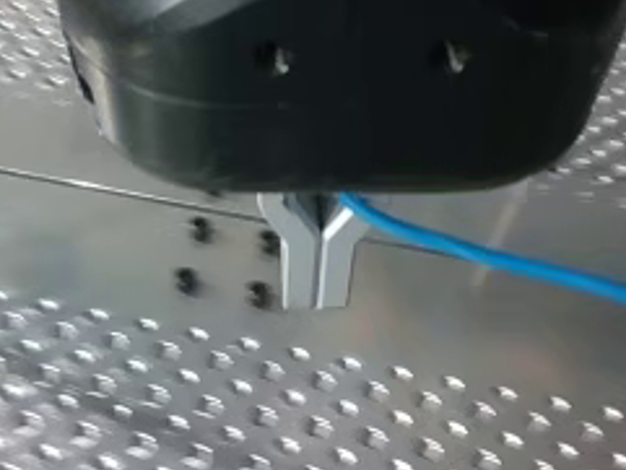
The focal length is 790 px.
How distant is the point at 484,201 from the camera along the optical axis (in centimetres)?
38.5

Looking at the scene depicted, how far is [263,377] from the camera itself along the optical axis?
0.302 m

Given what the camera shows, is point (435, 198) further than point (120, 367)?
Yes

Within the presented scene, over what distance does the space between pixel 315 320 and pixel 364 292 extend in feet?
0.090

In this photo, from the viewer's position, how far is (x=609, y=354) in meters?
0.331

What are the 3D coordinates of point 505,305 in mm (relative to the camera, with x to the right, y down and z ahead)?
(81, 30, 341)

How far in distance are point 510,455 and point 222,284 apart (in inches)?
5.03

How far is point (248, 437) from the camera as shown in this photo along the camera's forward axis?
278 millimetres

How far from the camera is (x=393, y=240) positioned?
358mm

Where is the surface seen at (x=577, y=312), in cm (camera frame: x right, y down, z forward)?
(11.1, 3.3, 34.4)

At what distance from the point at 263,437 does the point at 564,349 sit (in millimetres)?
132

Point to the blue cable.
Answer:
[580, 286]

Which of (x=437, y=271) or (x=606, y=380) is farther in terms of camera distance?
(x=437, y=271)

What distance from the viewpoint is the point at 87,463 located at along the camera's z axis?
261 millimetres

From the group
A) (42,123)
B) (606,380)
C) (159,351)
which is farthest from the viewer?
(42,123)

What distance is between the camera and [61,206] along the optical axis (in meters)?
0.341

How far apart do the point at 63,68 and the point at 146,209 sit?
113mm

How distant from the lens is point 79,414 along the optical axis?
0.897ft
